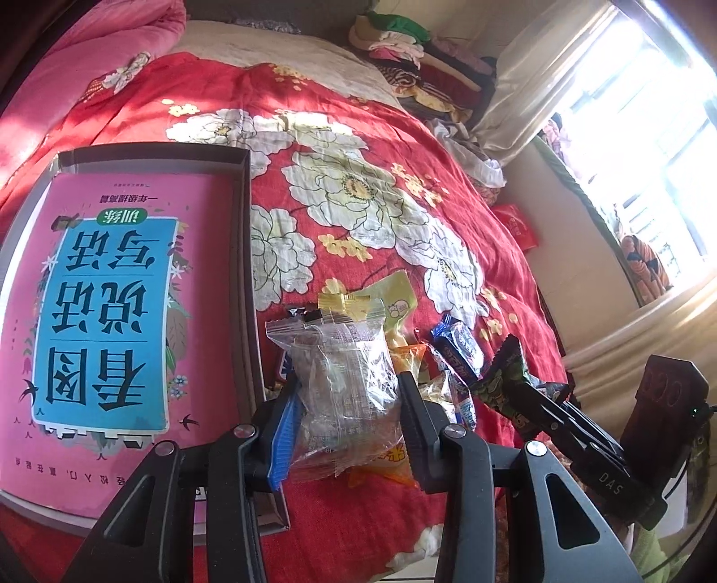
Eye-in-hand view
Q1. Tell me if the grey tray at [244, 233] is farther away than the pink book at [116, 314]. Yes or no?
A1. Yes.

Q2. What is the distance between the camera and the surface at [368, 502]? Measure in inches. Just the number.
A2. 6.2

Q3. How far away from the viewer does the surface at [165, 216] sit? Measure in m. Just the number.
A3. 0.184

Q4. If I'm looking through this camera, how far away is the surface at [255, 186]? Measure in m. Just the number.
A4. 0.249

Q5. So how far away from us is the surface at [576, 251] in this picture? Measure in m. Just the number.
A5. 1.153

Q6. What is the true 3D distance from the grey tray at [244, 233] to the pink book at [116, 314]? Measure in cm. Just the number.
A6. 11.2

